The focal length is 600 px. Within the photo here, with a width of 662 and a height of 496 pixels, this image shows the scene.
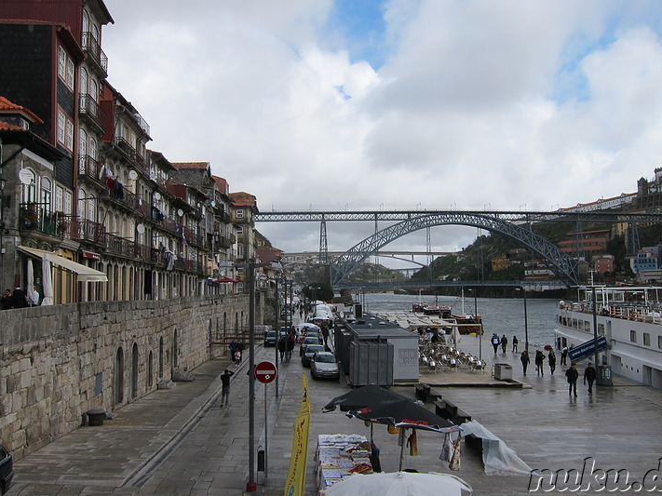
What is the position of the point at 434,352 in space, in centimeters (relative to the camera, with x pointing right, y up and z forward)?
(494, -500, 2883)

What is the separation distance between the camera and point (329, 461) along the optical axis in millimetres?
9578

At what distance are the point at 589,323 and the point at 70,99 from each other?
31.3 metres

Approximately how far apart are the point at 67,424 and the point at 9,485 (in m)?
4.96

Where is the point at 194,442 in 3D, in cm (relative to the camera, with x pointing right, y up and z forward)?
(-314, -447, 1374)

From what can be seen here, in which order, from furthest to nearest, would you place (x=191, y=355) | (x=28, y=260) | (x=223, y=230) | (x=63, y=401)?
(x=223, y=230) > (x=191, y=355) > (x=28, y=260) > (x=63, y=401)

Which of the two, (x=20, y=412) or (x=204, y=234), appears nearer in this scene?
(x=20, y=412)

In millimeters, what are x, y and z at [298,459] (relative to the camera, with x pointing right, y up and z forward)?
(-445, -2876, 8167)

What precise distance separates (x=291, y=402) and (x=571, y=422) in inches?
328

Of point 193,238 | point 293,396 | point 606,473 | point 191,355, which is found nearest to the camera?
point 606,473

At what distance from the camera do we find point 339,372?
83.3ft

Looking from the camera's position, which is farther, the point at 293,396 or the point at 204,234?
the point at 204,234

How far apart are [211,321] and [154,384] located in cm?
1315

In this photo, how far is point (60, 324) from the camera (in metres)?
13.4

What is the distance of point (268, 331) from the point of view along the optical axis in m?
46.1

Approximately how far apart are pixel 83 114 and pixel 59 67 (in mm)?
2107

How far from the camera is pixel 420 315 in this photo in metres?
42.7

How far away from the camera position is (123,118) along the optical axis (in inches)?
1029

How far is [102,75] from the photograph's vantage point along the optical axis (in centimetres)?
2312

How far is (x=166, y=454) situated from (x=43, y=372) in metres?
3.06

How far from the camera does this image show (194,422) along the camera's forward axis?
1616cm

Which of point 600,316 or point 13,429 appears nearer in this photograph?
point 13,429

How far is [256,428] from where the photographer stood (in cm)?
1529
